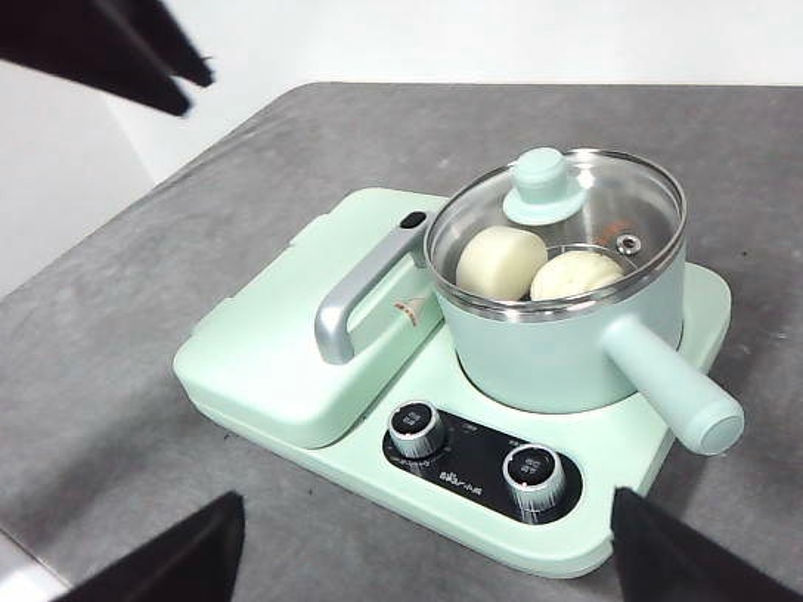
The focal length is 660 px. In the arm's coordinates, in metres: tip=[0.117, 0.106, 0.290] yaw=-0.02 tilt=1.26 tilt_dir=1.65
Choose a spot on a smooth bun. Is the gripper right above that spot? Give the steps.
Smooth bun: pixel (501, 261)
Spot straight below the gripper: below the picture
Error right in the picture ≈ 0.007 m
Error up in the picture ≈ 0.292 m
Picture right, in the arm's axes = (cos(yaw), sin(yaw)) = (cos(-0.02), sin(-0.02)) = (1.000, -0.020)
Picture up, in the arm's axes = (-sin(yaw), cos(yaw)) = (0.020, 1.000)
Move = error right × picture right + error up × picture up = 0.007 × (1.000, -0.020) + 0.292 × (0.020, 1.000) = (0.013, 0.292) m
Goal = tip + move = (0.117, 0.106) + (0.013, 0.292) = (0.130, 0.398) m
Distance to move = √(0.013² + 0.292²) = 0.292 m
Lined up (within 0.02 m)? 0.292 ≥ 0.02, so no
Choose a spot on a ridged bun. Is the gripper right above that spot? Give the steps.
Ridged bun: pixel (577, 273)
Spot straight below the gripper: below the picture
Error right in the picture ≈ 0.052 m
Error up in the picture ≈ 0.264 m
Picture right, in the arm's axes = (cos(yaw), sin(yaw)) = (cos(-0.02), sin(-0.02)) = (1.000, -0.020)
Picture up, in the arm's axes = (-sin(yaw), cos(yaw)) = (0.020, 1.000)
Move = error right × picture right + error up × picture up = 0.052 × (1.000, -0.020) + 0.264 × (0.020, 1.000) = (0.057, 0.263) m
Goal = tip + move = (0.117, 0.106) + (0.057, 0.263) = (0.174, 0.369) m
Distance to move = √(0.057² + 0.263²) = 0.269 m
Lined up (within 0.02 m)? 0.269 ≥ 0.02, so no
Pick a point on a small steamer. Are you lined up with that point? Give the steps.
Small steamer: pixel (561, 347)
Spot straight below the gripper: below the picture
Error right in the picture ≈ 0.032 m
Error up in the picture ≈ 0.213 m
Picture right, in the arm's axes = (cos(yaw), sin(yaw)) = (cos(-0.02), sin(-0.02)) = (1.000, -0.020)
Picture up, in the arm's axes = (-sin(yaw), cos(yaw)) = (0.020, 1.000)
Move = error right × picture right + error up × picture up = 0.032 × (1.000, -0.020) + 0.213 × (0.020, 1.000) = (0.036, 0.212) m
Goal = tip + move = (0.117, 0.106) + (0.036, 0.212) = (0.153, 0.318) m
Distance to move = √(0.036² + 0.212²) = 0.215 m
Lined up (within 0.02 m)? 0.215 ≥ 0.02, so no
